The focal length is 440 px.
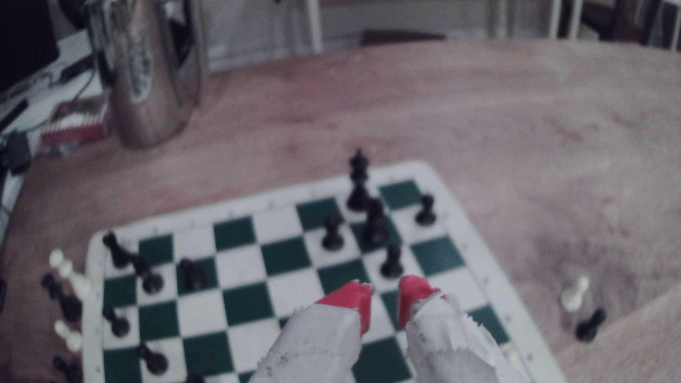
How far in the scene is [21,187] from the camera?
393mm

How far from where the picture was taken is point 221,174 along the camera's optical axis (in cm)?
39.4

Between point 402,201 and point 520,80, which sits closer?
point 402,201

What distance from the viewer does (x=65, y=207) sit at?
0.368m

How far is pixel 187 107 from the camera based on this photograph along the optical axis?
1.471 feet

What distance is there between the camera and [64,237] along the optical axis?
0.339 metres

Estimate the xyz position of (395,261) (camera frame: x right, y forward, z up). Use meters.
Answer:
(0.026, 0.305, -0.043)

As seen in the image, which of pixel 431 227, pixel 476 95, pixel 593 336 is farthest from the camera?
pixel 476 95

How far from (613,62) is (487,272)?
524 millimetres

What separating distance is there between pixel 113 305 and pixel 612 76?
70.3 cm

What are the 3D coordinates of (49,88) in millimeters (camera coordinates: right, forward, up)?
(-595, 604, 217)

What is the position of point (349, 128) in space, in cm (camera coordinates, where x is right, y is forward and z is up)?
(-0.8, 43.7, 7.2)

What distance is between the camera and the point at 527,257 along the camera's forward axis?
31.9cm

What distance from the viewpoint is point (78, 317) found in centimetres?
27.5

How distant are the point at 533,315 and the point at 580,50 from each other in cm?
52.6

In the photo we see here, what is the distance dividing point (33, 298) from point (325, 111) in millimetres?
373

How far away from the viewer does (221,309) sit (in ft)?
0.957

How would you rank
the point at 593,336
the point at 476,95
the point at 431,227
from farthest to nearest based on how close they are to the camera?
the point at 476,95 > the point at 431,227 > the point at 593,336

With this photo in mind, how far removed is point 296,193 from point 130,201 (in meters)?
0.168

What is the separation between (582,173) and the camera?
0.388 meters

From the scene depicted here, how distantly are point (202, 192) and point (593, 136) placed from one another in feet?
1.384

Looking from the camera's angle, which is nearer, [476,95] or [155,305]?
[155,305]
